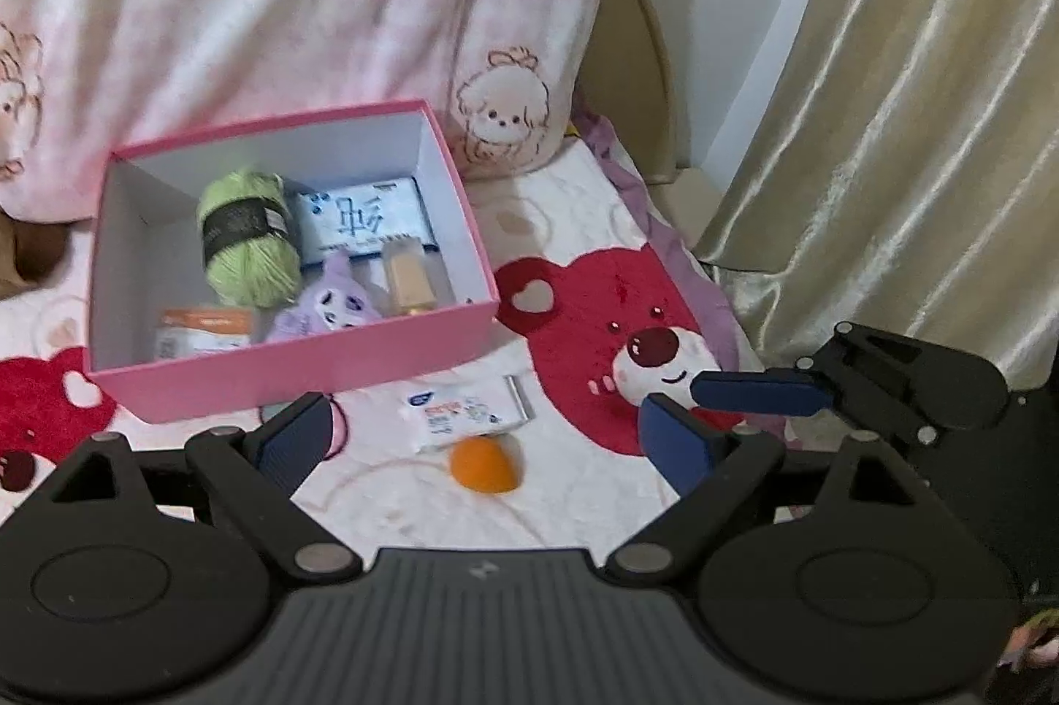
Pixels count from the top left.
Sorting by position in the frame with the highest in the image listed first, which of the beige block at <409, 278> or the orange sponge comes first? The beige block
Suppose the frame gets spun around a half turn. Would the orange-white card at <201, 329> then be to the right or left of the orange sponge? Right
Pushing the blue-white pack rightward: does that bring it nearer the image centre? Yes
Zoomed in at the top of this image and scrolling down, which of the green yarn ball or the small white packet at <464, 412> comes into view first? The green yarn ball
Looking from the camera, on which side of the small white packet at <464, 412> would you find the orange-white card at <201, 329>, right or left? Left
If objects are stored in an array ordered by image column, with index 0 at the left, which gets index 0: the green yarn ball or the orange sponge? The green yarn ball
